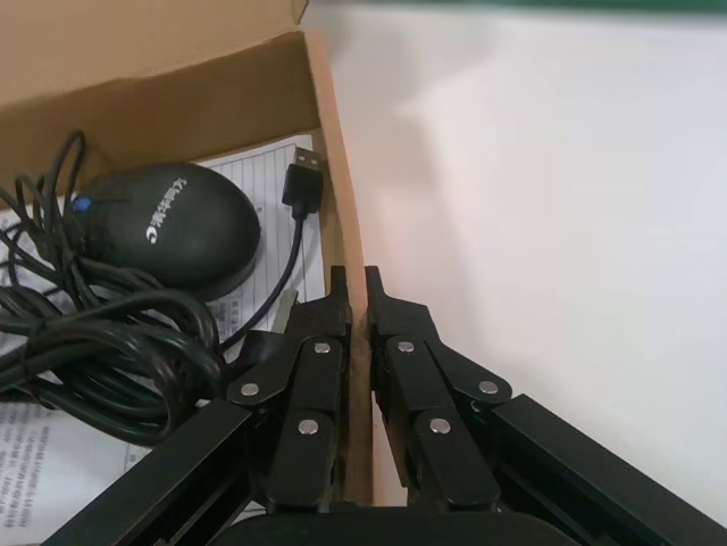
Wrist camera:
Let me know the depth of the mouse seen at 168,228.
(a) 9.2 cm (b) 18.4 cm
b
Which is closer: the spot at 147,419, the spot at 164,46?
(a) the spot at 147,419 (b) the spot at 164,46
a
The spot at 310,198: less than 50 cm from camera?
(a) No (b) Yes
b
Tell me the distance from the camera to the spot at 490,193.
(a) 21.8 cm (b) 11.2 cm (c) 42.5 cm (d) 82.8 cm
a
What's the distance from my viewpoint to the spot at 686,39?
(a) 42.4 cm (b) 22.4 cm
b
